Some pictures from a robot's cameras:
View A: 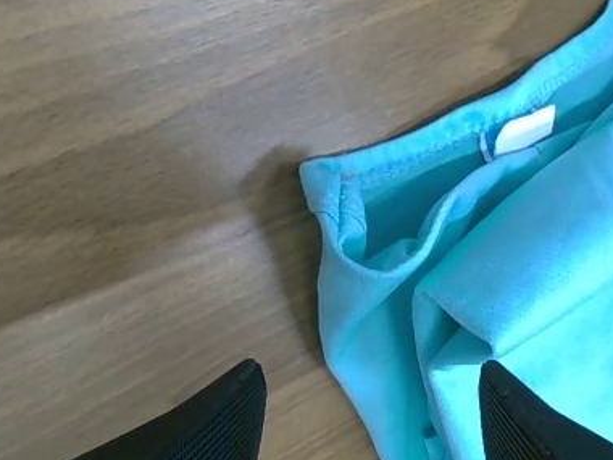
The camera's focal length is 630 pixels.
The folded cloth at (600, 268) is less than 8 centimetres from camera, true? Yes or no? No.
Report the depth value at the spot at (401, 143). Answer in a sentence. The image puts the spot at (401, 143) at a depth of 20.4 centimetres.
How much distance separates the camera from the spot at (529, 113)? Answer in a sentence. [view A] The distance from the camera to the spot at (529, 113) comes out to 21.3 centimetres.
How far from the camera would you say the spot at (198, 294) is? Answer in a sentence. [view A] The spot at (198, 294) sits 18.9 centimetres from the camera.
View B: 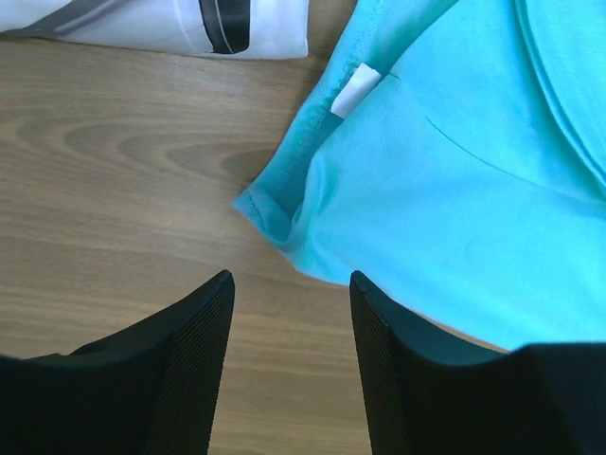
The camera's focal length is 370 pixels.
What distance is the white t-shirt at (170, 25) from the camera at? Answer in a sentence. From the lens, the white t-shirt at (170, 25) is about 13.5 centimetres away.
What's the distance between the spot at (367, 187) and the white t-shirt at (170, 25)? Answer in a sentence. The distance of the spot at (367, 187) from the white t-shirt at (170, 25) is about 11.2 centimetres.
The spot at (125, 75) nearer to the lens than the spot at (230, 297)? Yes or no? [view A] Yes.
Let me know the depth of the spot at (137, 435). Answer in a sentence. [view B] The spot at (137, 435) sits 6.7 centimetres from the camera.
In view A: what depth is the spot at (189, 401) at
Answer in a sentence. Relative to the camera, the spot at (189, 401) sits at a depth of 11.6 centimetres.
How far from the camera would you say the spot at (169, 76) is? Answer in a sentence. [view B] The camera sees the spot at (169, 76) at a depth of 17.1 centimetres.
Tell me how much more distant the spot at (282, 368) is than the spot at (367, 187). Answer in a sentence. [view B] The range offset of the spot at (282, 368) beyond the spot at (367, 187) is 5.0 centimetres.
